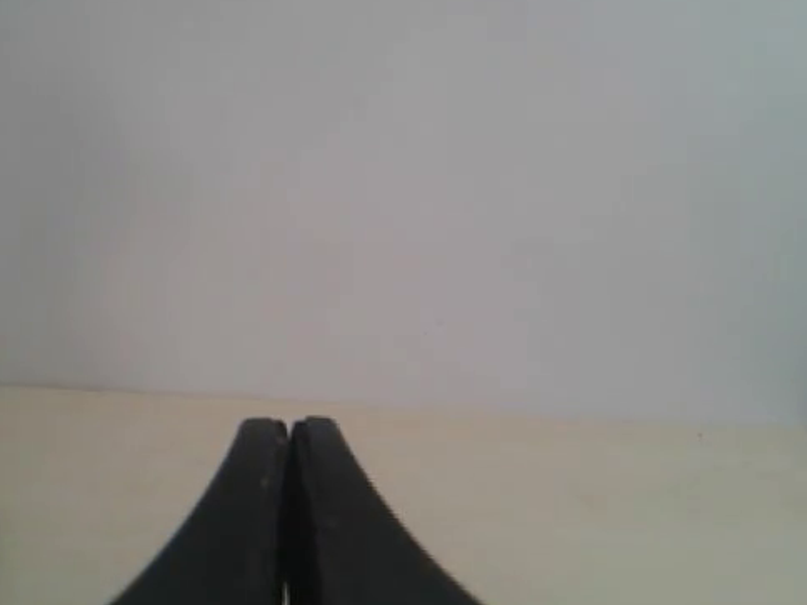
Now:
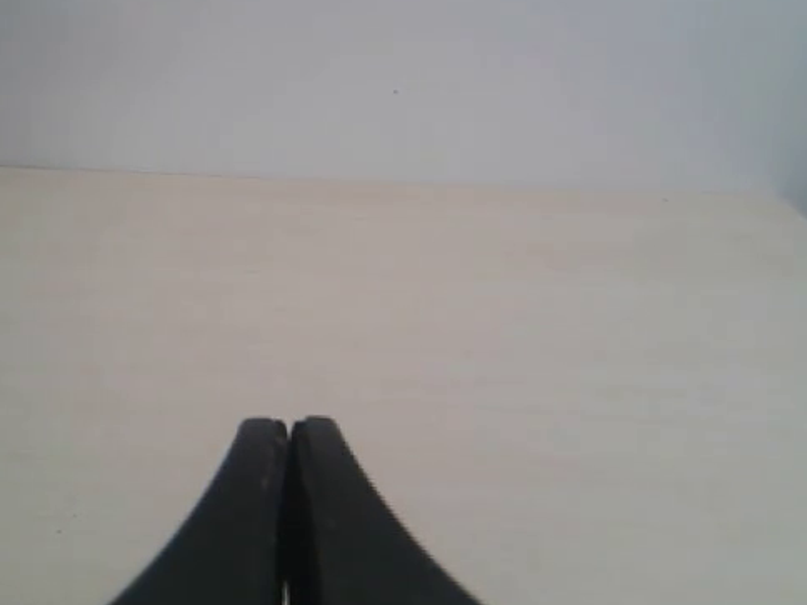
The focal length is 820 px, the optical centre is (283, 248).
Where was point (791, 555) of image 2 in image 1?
out of view
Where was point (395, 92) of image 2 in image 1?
[428, 324]
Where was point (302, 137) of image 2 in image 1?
[343, 362]
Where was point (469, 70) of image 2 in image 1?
[494, 306]
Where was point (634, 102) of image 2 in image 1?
[650, 335]
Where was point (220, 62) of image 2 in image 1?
[270, 297]
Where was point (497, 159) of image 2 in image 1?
[525, 383]
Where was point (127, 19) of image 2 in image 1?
[189, 262]
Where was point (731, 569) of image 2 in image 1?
out of view
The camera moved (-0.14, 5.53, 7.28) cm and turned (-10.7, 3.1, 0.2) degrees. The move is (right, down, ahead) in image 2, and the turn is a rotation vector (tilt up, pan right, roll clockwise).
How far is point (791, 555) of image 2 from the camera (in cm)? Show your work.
Match in image 1: out of view, so can't triangulate
Depth ≈ 36.6 cm
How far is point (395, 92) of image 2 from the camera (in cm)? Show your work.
Match in image 1: (428, 324)
Lens distortion: small
Corrected for the turn = (428, 324) rotated by (10.7, -3.1, -0.2) degrees = (383, 170)
Parallax in y = 170 - 92 = 78 px
Pixels from centre = 170 - 248 = -78 px
Depth = (focal length × move down - pixels from centre × move ahead) / parallax = (820 × 5.53 - (-78) × 7.28) / 78 = (4534.6 - (-567.84)) / 78 = 5102.44 / 78 = 65.4 cm
